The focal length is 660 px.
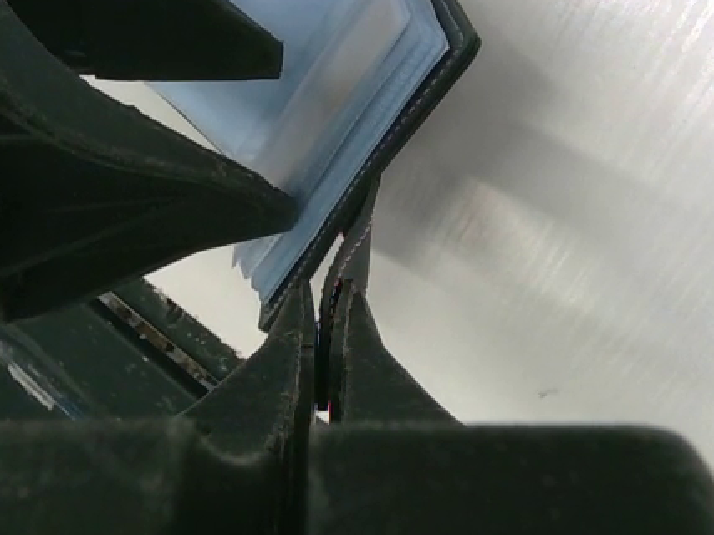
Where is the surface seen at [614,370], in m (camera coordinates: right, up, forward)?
(0.083, -0.033, 0.212)

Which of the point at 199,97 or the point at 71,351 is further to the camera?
the point at 71,351

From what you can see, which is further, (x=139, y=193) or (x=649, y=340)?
(x=649, y=340)

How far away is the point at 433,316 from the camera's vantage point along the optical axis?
23.6 centimetres

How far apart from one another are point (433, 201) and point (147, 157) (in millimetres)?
113

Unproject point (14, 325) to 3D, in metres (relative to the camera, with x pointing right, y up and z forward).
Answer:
(-0.183, -0.031, 0.351)

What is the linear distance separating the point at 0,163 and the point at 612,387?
185 millimetres

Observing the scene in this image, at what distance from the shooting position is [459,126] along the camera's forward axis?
214 mm

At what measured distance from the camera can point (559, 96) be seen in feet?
0.647

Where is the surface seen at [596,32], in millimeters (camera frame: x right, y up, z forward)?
(71, 69, 188)

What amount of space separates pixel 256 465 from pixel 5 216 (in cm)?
12.0

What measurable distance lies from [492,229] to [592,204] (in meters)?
0.033

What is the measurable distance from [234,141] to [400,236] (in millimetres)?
73

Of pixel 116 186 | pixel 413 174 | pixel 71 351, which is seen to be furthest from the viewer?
pixel 71 351

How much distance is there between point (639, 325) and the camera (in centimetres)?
20.5

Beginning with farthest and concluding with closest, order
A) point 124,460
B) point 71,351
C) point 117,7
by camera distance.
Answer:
point 71,351
point 117,7
point 124,460

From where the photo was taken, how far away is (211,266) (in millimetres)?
277

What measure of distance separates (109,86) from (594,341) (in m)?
0.222

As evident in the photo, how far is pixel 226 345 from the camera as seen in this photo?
0.939ft

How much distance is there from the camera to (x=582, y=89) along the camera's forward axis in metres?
0.194

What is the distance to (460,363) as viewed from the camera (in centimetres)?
23.6

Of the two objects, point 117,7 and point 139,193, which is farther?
point 117,7

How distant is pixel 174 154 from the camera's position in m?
0.144
